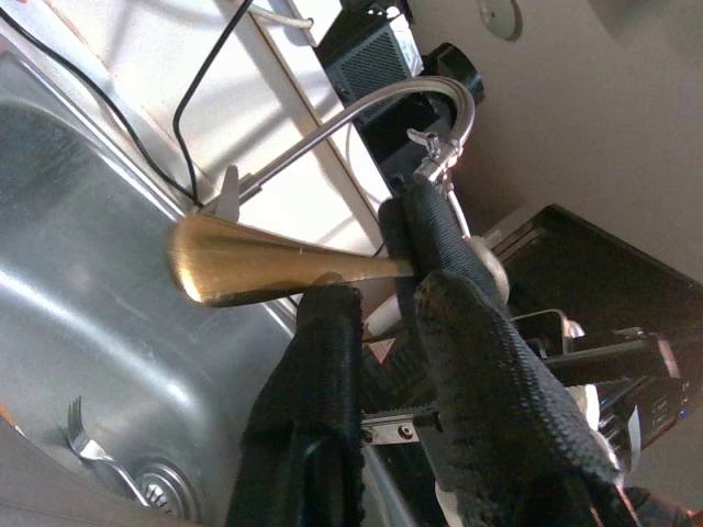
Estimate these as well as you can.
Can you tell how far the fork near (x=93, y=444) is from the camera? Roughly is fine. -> About 424 mm.
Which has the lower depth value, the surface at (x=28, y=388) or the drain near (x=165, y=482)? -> The surface at (x=28, y=388).
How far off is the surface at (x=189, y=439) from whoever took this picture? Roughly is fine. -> About 552 mm.
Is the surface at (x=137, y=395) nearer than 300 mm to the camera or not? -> No.
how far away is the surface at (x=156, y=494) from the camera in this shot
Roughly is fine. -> About 464 mm.
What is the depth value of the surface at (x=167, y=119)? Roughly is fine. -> About 518 mm.
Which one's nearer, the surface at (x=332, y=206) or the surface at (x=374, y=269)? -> The surface at (x=374, y=269).
